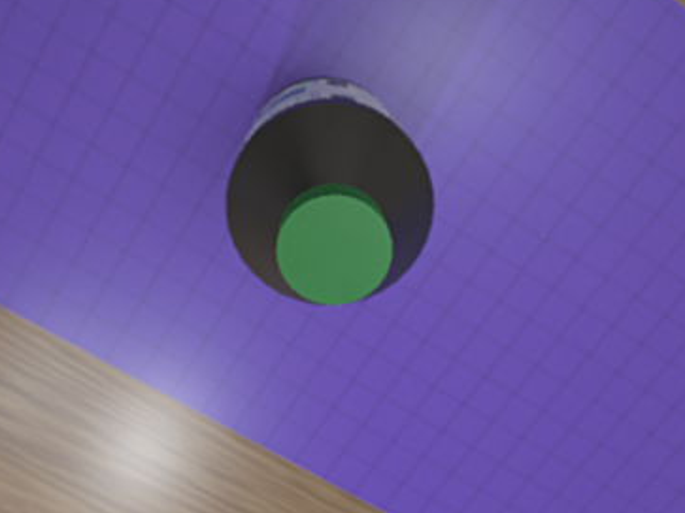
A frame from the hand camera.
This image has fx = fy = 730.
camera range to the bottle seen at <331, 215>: 0.186 m
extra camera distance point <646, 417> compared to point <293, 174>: 0.170 m
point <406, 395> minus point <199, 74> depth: 0.054 m
